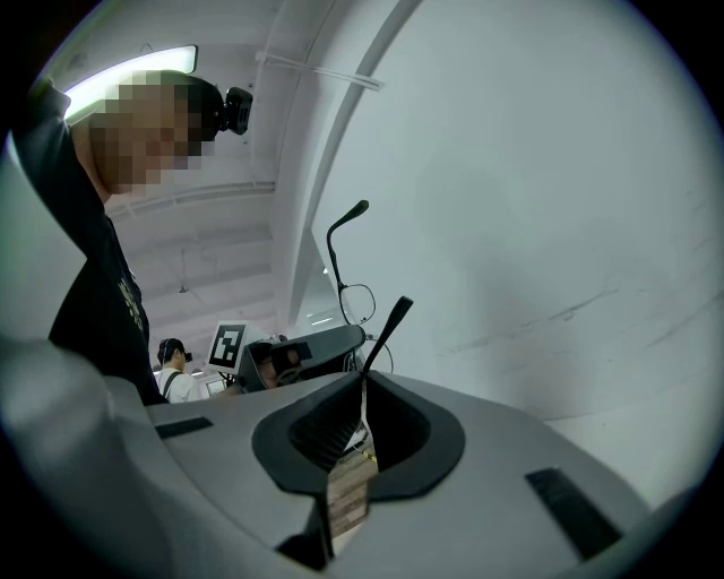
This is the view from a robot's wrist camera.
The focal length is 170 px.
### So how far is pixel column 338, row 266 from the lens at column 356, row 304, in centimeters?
Around 26.9 centimeters.

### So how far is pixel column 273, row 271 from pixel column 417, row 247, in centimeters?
Around 409.5 centimeters.

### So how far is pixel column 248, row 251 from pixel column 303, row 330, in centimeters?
Around 257.8 centimeters.

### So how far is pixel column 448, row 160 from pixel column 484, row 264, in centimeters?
Around 29.8 centimeters.

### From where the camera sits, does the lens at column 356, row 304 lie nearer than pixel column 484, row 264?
no

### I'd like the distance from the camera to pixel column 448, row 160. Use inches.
Close to 14.7 inches.

